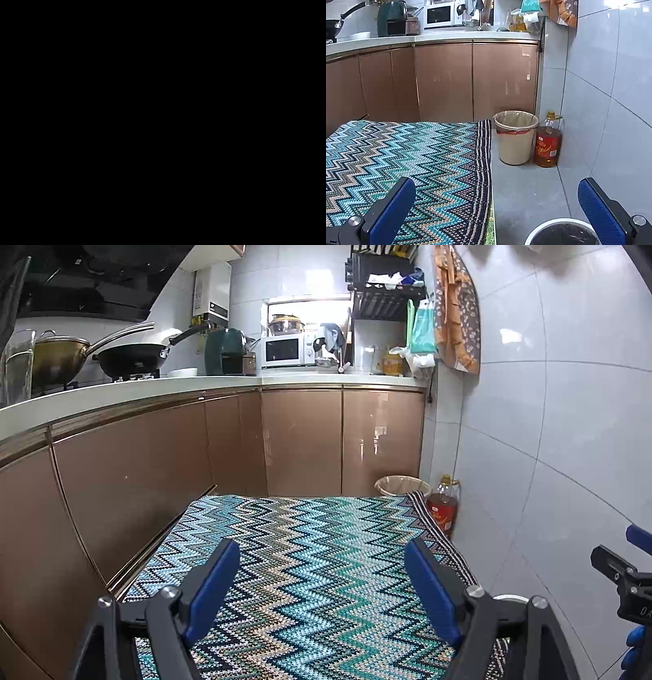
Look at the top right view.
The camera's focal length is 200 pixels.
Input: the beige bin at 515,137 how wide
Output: Somewhere near 23.0 cm.
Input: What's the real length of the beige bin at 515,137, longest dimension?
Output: That's around 36.6 cm.
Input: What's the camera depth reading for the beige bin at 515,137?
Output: Its depth is about 112.6 cm.
